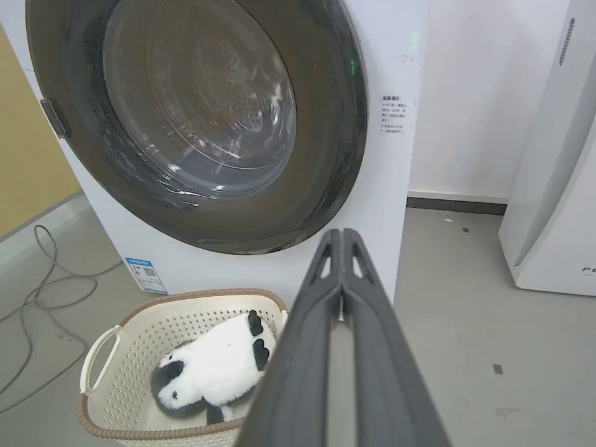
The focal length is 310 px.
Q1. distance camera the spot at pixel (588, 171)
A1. The depth is 18.3 inches.

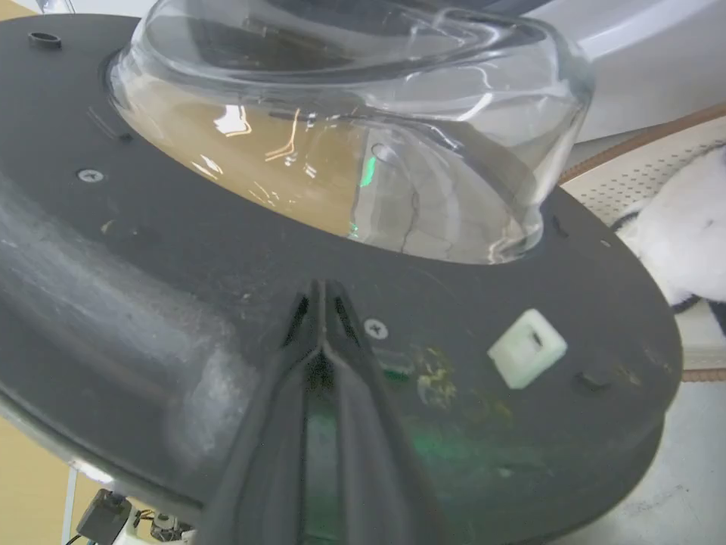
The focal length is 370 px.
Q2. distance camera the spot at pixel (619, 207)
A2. The depth is 20.8 inches.

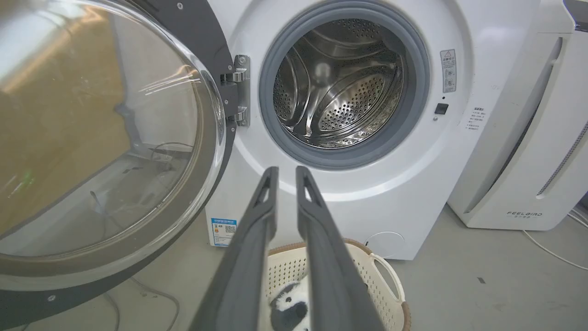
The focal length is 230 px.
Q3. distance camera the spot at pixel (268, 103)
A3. The depth is 18.3 inches.

